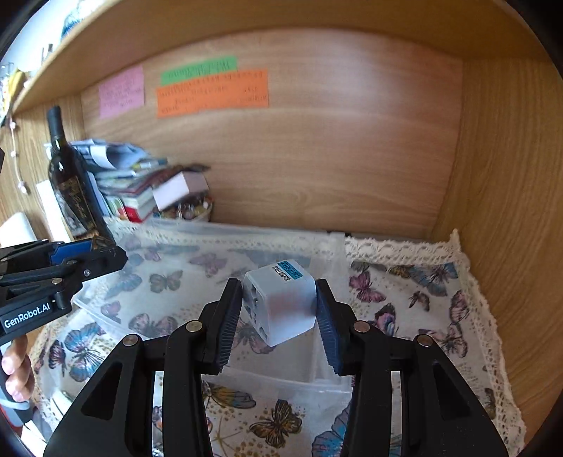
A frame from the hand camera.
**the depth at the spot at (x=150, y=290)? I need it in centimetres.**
About 24.7 centimetres.

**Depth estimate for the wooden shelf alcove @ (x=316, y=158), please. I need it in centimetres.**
About 32.0 centimetres.

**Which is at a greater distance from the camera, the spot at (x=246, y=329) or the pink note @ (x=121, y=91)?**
The pink note @ (x=121, y=91).

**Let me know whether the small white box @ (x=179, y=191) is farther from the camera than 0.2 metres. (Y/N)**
Y.

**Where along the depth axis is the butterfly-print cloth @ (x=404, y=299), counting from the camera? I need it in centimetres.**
About 22.7 centimetres.

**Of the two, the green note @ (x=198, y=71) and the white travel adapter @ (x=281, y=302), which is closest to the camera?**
The white travel adapter.

